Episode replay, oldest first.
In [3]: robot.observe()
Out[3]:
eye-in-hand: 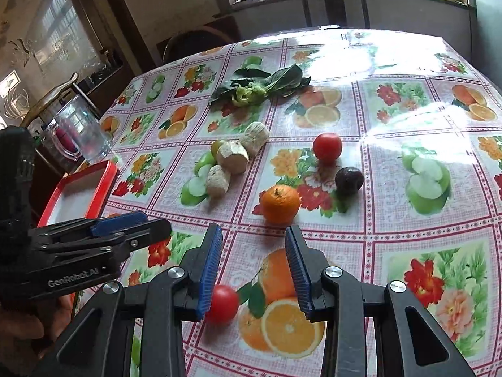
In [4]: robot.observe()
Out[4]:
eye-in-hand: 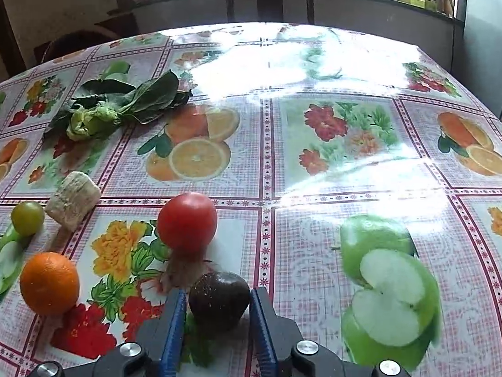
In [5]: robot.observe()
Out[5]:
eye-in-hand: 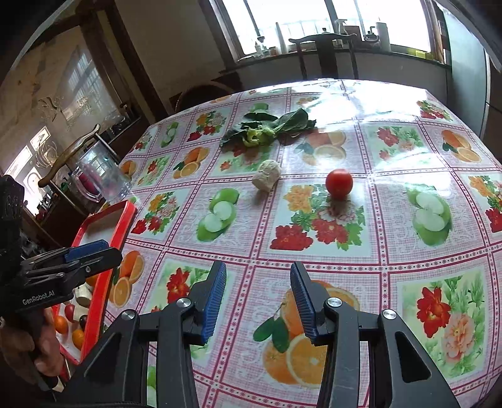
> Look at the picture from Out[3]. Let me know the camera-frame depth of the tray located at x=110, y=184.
0.316 m.
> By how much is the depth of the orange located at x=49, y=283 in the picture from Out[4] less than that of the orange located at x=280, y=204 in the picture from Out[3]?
0.060 m.
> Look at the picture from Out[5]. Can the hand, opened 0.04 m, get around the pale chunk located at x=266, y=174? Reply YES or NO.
YES.
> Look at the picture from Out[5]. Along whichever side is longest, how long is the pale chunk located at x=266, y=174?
0.041 m.
